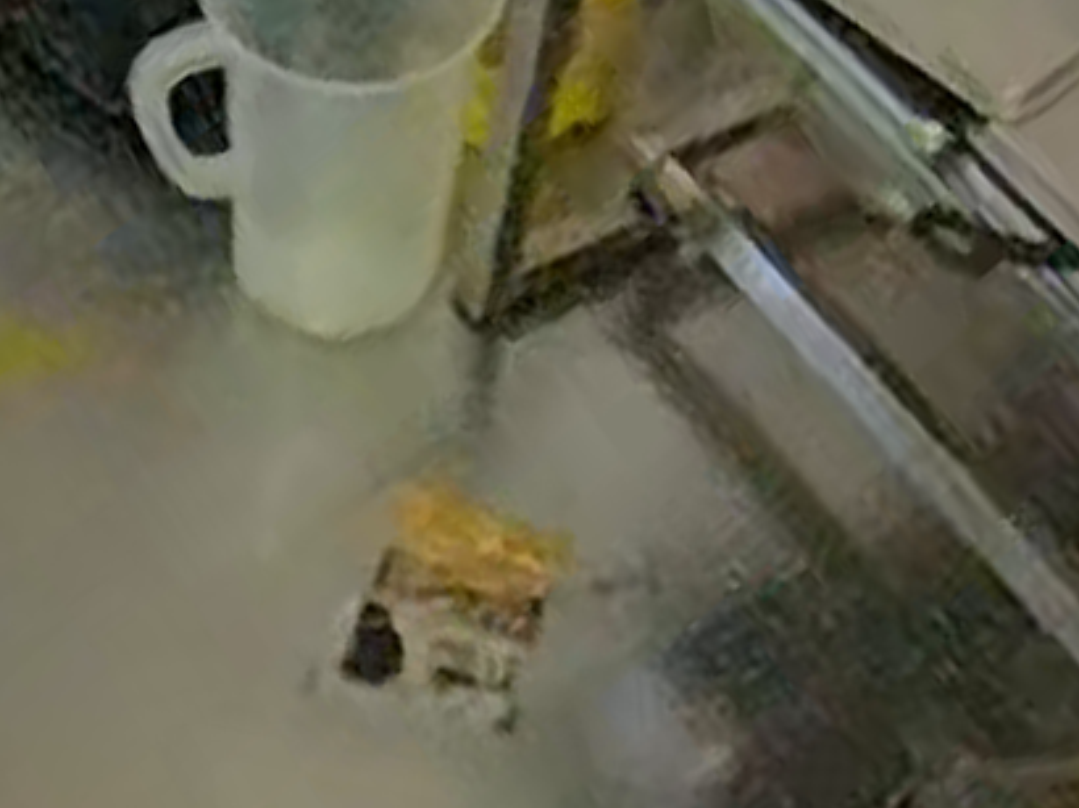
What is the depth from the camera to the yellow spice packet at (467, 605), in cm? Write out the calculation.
Edge pixels: (448, 484), (370, 688)
Actual size across the view ≈ 7.2 cm
Size in pixels = √((448 − 370)² + (688 − 484)²) = 218 px
Focal length ≈ 2120 px
Depth = focal length × actual size ÷ size in pixels = 2120 × 7.2 ÷ 218 = 70.0 cm
